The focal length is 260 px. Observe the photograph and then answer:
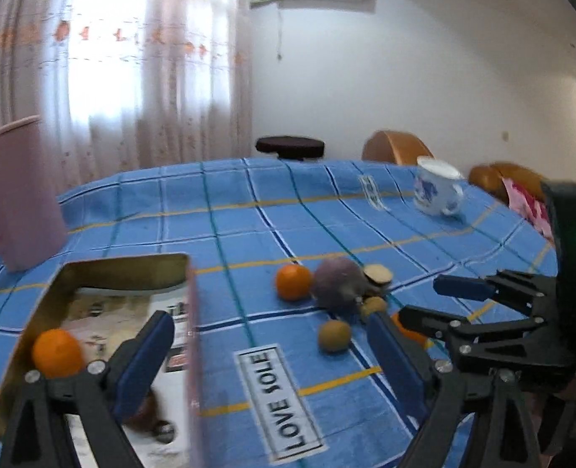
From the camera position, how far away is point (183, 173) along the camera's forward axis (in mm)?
412

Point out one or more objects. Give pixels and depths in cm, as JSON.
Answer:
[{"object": "dark stool", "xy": [290, 147], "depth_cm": 201.0}, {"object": "box", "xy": [109, 292], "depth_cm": 21.4}]

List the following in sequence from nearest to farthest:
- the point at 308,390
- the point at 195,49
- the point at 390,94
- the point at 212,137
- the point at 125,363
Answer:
1. the point at 125,363
2. the point at 308,390
3. the point at 195,49
4. the point at 212,137
5. the point at 390,94

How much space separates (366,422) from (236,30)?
2562 mm

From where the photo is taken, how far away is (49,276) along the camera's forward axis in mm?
218

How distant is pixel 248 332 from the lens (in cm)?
20.2

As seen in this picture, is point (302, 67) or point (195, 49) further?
point (302, 67)

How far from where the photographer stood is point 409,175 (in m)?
0.54

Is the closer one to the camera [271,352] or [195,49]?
[271,352]

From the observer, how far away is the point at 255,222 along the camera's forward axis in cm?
37.4

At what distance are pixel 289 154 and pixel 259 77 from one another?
977mm

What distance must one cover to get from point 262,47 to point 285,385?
2751 mm

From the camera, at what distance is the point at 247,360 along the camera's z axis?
0.582 feet

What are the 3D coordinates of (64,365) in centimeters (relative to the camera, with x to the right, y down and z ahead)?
(-16.2, 9.6, 11.4)

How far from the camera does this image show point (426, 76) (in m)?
1.90

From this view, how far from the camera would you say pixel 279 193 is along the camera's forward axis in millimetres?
440

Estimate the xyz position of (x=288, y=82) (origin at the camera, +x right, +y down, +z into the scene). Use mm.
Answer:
(25, -1503, 2222)

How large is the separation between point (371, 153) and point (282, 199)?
62.54 inches
